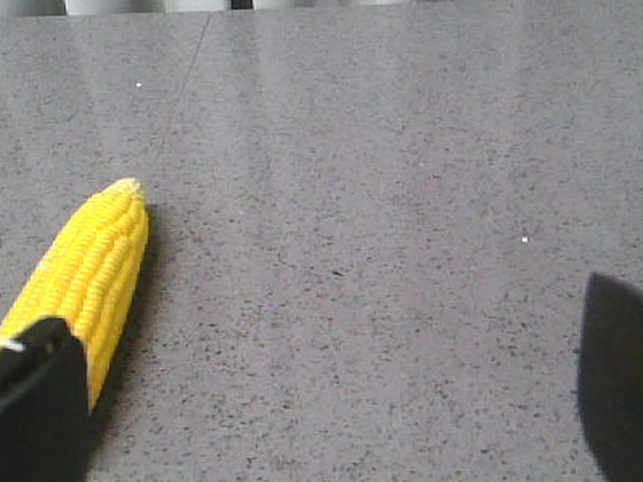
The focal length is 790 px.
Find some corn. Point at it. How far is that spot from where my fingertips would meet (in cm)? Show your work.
Where the fingertips would meet: at (343, 367), depth ≈ 11.7 cm
Corn: at (82, 281), depth ≈ 36.8 cm
Forward = object depth − fingertip depth = 36.8 − 11.7 = 25.1 cm
Right of the fingertips ≈ -11.4 cm
Down from the fingertips ≈ 2.9 cm
Straight-line distance = √(forward² + right² + down²) = √(25.1² + (-11.4)² + 2.9²) = 27.7 cm
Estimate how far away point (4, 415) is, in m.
0.089
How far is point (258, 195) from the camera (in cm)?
49.3
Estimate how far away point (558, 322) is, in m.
0.391
